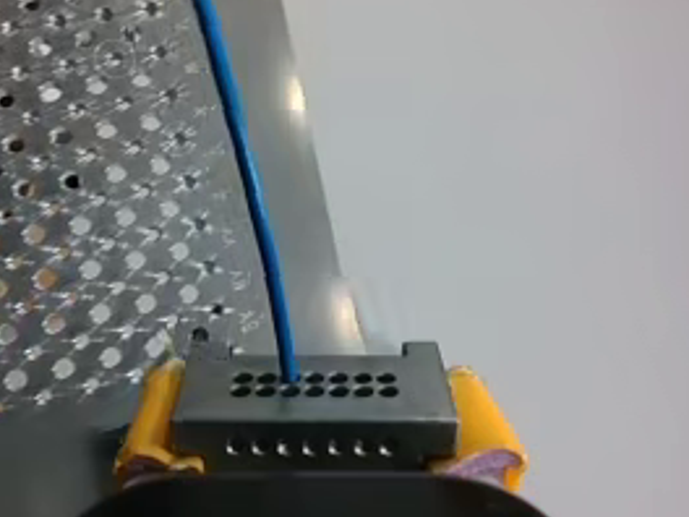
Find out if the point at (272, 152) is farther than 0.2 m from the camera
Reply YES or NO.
YES

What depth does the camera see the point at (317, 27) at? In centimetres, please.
~41.3 cm

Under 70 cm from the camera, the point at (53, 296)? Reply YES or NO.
YES

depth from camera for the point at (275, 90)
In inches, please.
~14.5 in

